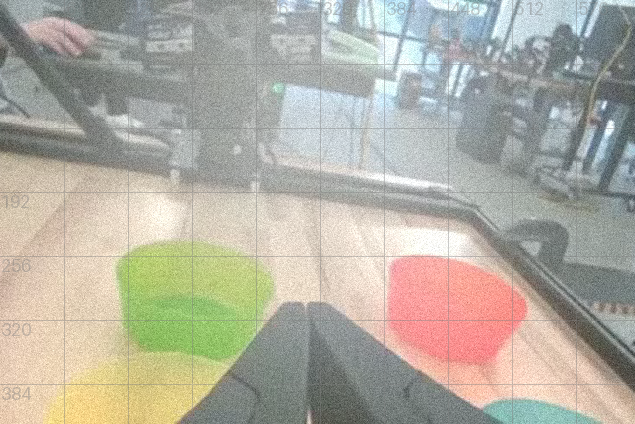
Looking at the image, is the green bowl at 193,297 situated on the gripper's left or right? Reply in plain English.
Left, as far as I can tell.
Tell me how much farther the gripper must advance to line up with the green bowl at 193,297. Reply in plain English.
About 12.9 inches along the axis.
